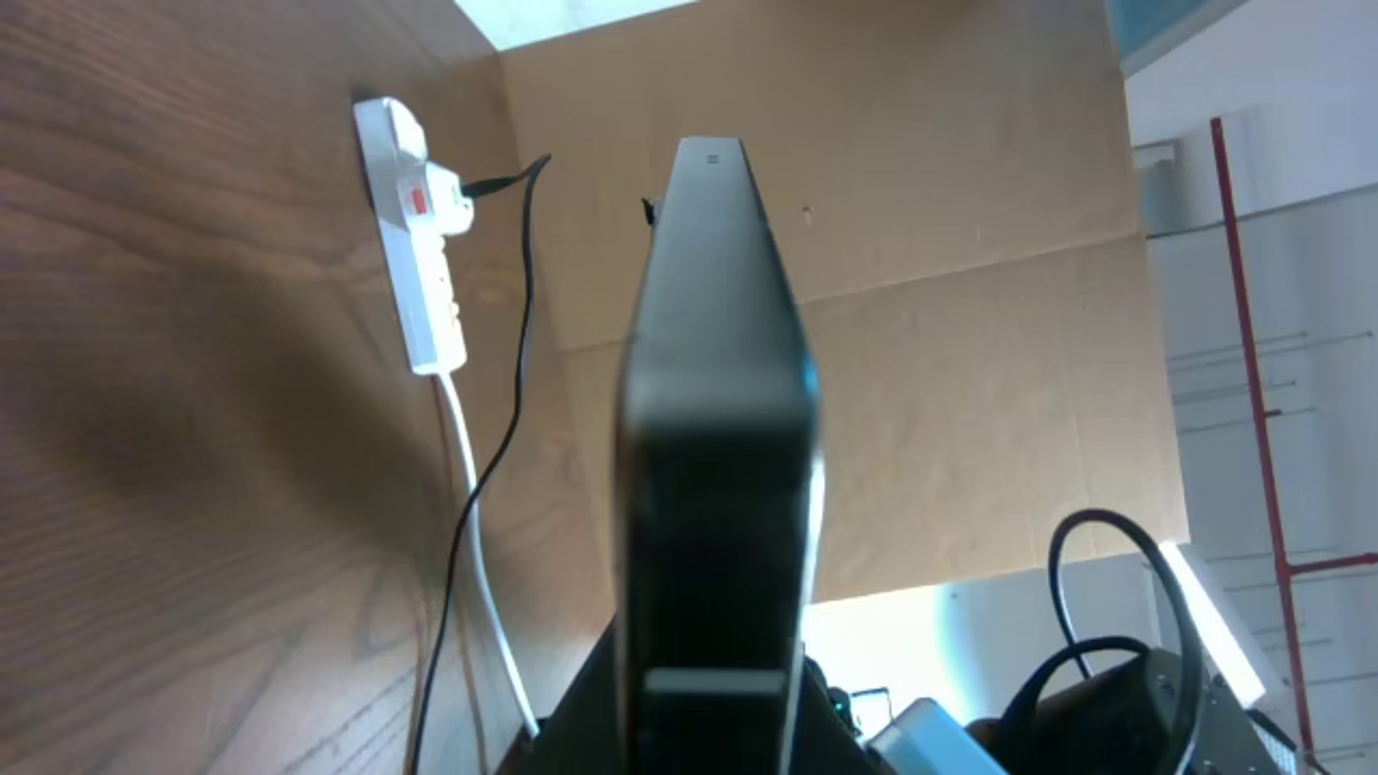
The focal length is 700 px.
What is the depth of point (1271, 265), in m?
3.200
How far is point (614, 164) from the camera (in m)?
0.943
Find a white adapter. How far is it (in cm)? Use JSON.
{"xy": [423, 207], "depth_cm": 50.0}
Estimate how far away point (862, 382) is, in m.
0.938
